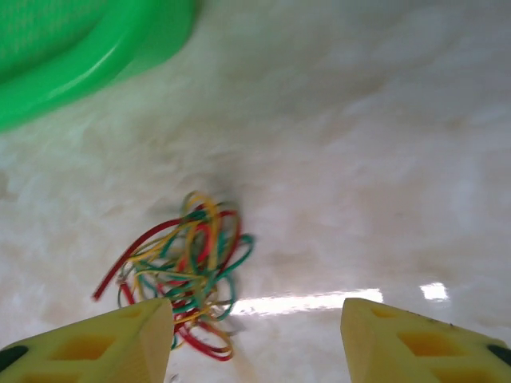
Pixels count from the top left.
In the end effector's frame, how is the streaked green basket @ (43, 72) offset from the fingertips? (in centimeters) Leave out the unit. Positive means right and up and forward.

(-8.1, 6.3, 5.8)

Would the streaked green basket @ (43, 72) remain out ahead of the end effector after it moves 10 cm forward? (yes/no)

No

